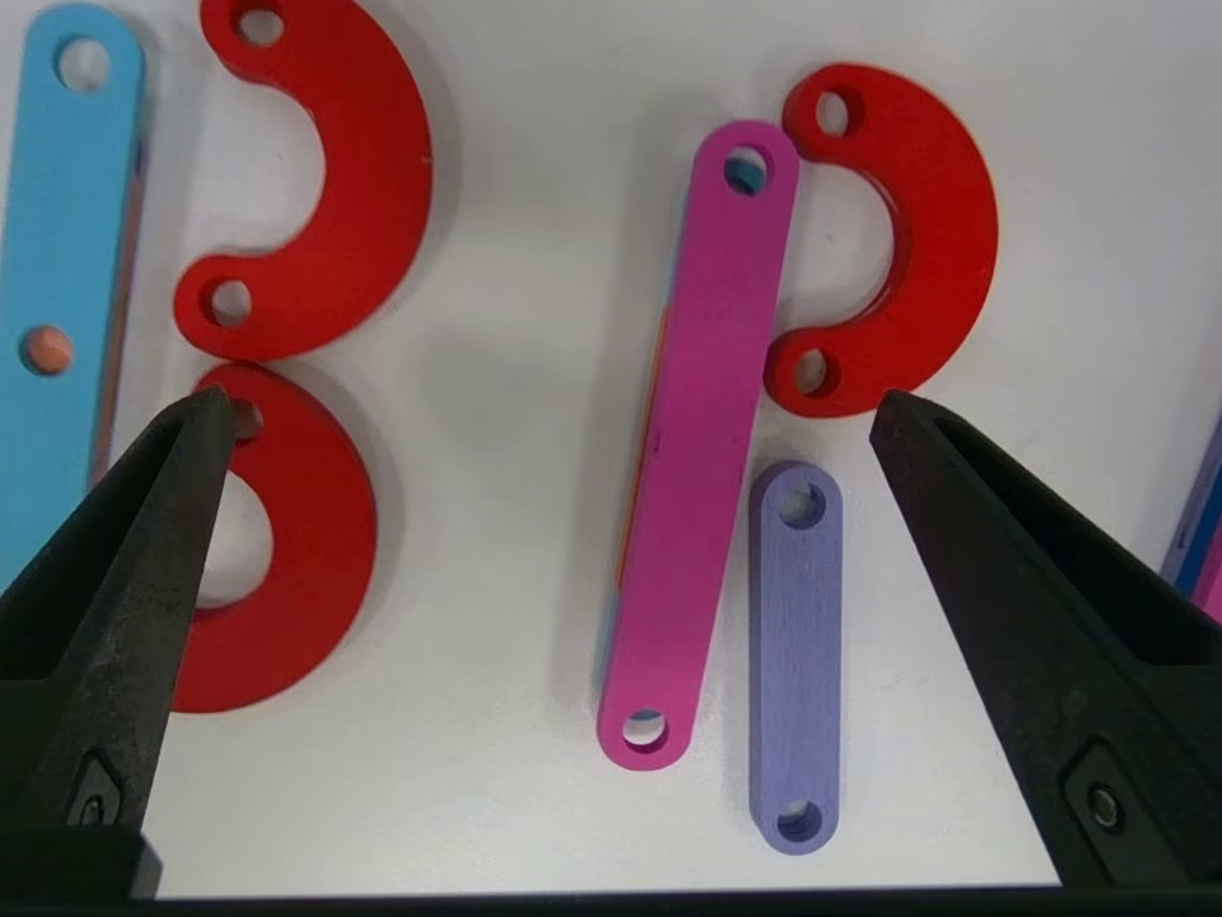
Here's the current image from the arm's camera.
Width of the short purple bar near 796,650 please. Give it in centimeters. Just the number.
2
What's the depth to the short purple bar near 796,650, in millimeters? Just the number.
174
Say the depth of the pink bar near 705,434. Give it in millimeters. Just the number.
160
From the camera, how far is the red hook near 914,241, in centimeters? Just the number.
16
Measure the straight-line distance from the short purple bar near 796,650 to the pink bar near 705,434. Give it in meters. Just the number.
0.05
